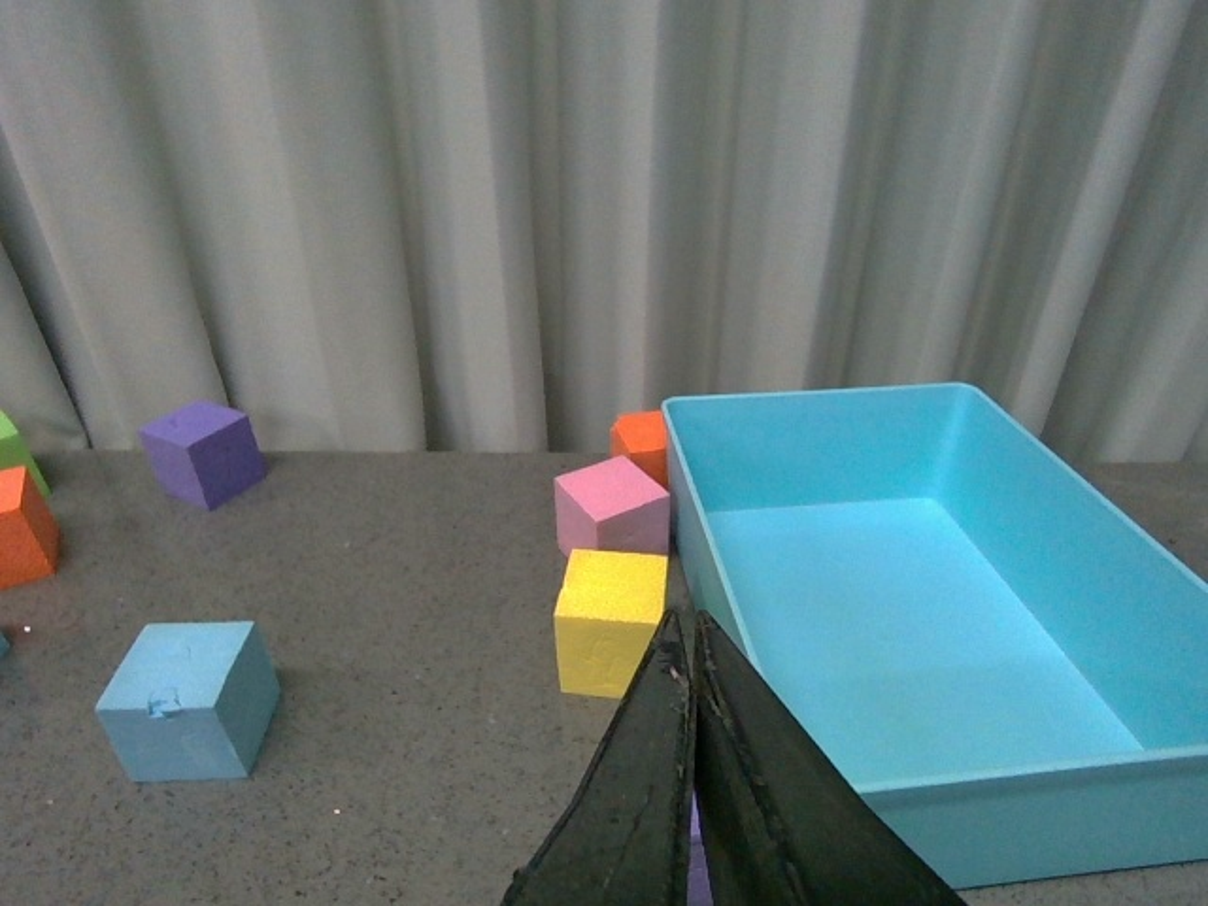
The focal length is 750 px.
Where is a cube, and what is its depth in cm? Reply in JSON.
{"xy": [185, 706], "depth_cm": 36.1}
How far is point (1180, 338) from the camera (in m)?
0.613
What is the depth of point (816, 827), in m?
0.064
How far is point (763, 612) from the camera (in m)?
0.498
